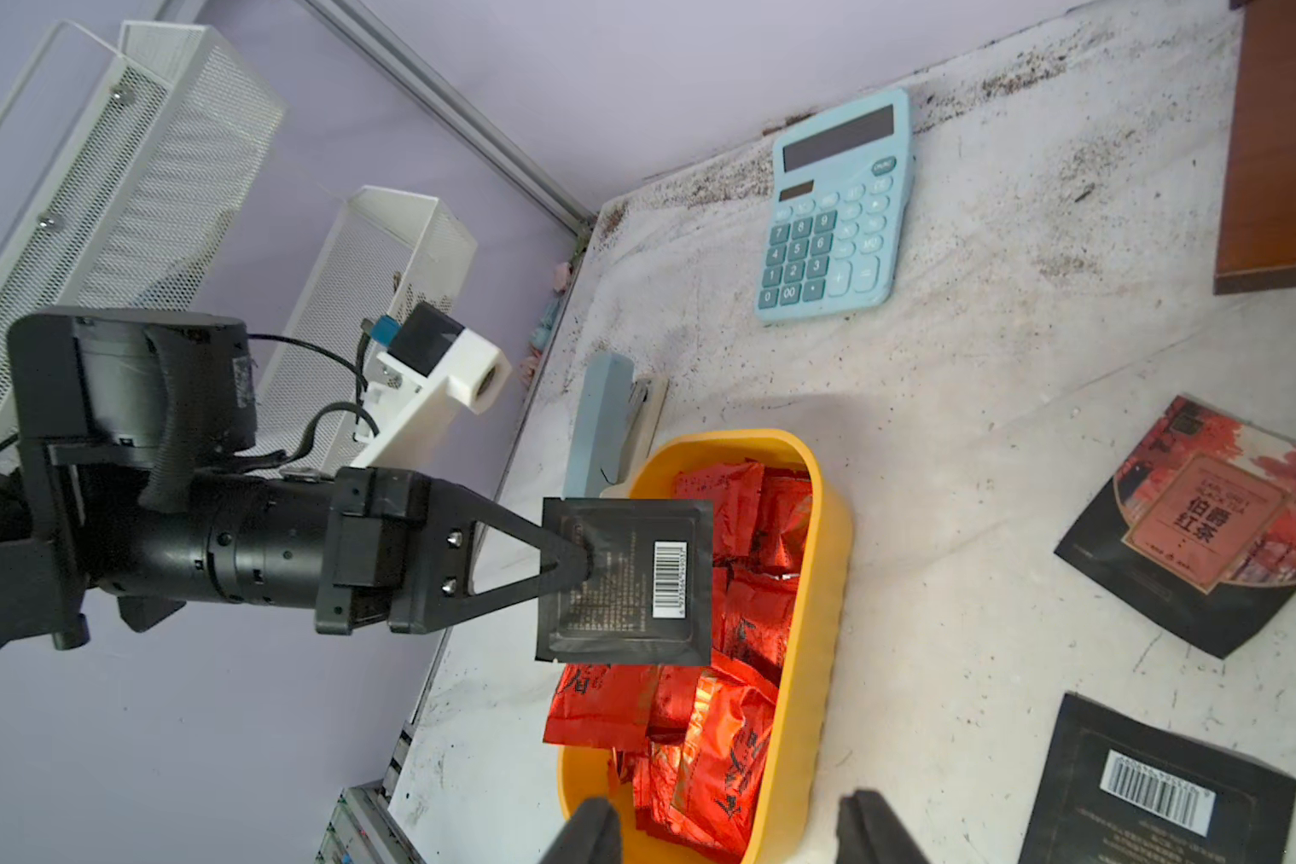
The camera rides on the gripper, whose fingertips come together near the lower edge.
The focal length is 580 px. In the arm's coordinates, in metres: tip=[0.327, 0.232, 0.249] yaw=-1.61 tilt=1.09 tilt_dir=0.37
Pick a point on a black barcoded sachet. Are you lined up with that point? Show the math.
Black barcoded sachet: pixel (622, 582)
Going straight down, the gripper lands at: (1043, 826)
Error right in the picture ≈ -0.142 m
Error up in the picture ≈ 0.100 m
Picture right, in the arm's axes = (cos(yaw), sin(yaw)) = (cos(-1.61), sin(-1.61)) = (-0.039, -0.999)
Picture up, in the arm's axes = (-sin(yaw), cos(yaw)) = (0.999, -0.039)
Move = error right · picture right + error up · picture up = -0.142 · (-0.039, -0.999) + 0.100 · (0.999, -0.039) = (0.105, 0.138) m
Target = tip + move = (0.327, 0.232) + (0.105, 0.138) = (0.432, 0.370) m
Distance to move = √(0.105² + 0.138²) = 0.173 m
Lined up (within 0.02 m)? 0.173 ≥ 0.02, so no
